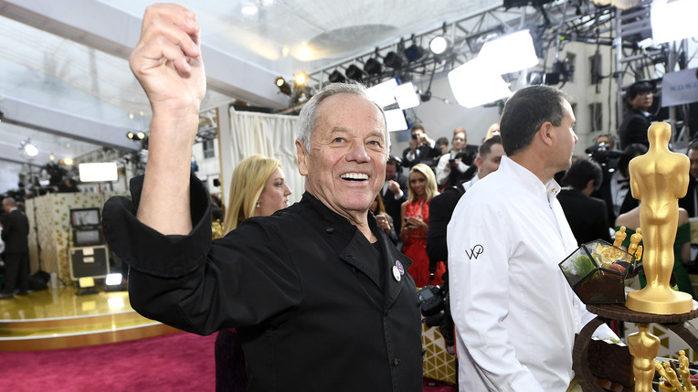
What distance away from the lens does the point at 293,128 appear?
8523mm

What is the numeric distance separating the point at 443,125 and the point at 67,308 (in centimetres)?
1067

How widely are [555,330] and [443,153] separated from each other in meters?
5.62

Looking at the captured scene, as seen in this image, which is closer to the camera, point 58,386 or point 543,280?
point 543,280

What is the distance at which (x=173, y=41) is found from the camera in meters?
0.66

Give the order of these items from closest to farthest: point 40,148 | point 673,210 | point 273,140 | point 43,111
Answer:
point 673,210, point 273,140, point 43,111, point 40,148

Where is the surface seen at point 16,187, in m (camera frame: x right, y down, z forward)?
(-15.11, -0.37, 21.19)

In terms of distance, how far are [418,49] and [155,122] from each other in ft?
23.1

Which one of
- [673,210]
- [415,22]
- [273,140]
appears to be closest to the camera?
[673,210]

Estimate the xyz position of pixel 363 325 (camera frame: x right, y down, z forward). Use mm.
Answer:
(28, 257, 923)

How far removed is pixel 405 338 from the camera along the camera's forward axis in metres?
1.03

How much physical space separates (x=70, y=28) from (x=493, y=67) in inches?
202

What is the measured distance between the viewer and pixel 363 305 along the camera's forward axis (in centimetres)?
94

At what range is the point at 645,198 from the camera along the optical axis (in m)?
1.07

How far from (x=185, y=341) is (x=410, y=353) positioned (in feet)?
16.6

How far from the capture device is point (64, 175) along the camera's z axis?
1380cm

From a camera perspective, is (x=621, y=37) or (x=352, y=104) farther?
(x=621, y=37)

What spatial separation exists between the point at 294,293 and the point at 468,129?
13.5 m

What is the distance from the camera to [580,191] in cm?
318

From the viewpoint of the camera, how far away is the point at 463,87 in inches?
210

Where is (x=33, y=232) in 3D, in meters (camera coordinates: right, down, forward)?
(-7.30, 0.85, 10.77)

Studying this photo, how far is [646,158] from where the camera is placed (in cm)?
106

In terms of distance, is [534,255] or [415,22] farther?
[415,22]
